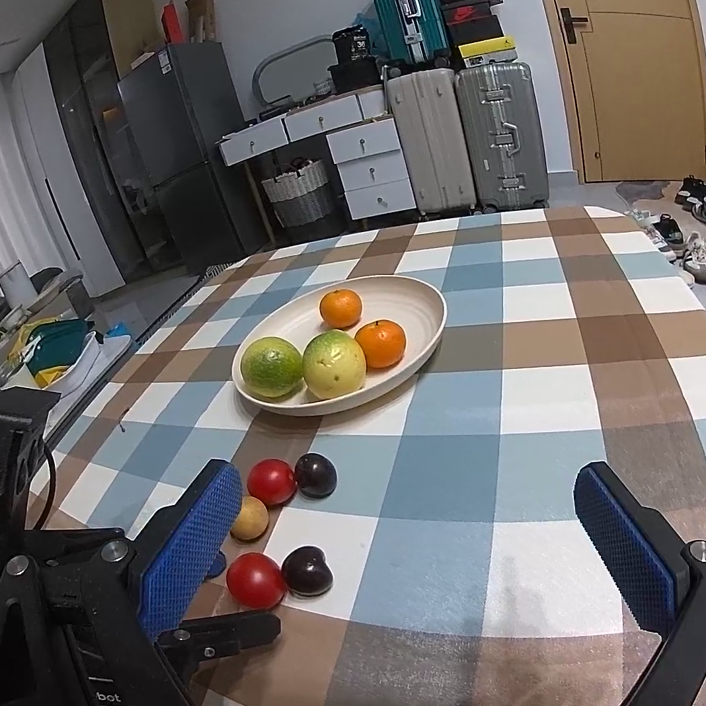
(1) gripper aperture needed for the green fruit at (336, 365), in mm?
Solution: Roughly 45 millimetres.
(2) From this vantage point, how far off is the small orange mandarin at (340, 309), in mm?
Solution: It's 378 millimetres away.
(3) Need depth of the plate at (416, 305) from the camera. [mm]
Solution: About 387 millimetres.
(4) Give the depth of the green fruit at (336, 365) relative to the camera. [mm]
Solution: Looks like 279 millimetres.
